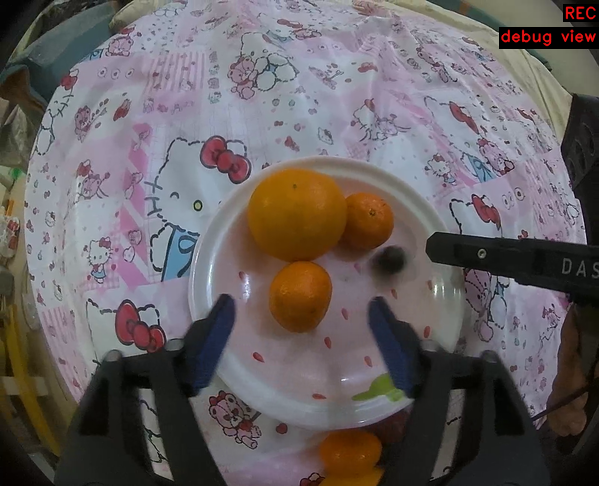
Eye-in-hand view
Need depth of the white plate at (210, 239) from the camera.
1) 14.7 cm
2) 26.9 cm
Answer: 1
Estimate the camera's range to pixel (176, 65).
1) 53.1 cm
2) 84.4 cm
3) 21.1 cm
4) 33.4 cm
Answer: 3
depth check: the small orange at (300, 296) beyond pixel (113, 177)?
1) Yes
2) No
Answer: 2
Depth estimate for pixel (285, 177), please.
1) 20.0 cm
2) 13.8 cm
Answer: 2
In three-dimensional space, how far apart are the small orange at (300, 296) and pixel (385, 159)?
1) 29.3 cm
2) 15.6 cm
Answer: 2
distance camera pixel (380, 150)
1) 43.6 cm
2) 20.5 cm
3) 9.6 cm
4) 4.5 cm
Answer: 2
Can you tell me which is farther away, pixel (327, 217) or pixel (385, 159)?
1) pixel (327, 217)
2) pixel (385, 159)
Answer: 2
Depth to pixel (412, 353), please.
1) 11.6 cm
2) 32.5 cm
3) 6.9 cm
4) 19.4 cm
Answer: 3
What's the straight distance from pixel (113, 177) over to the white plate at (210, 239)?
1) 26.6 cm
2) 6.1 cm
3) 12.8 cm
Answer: 3
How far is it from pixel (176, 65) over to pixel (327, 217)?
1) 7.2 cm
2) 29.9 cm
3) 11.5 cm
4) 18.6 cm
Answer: 2
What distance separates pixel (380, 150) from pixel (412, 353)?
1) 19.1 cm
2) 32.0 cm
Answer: 1
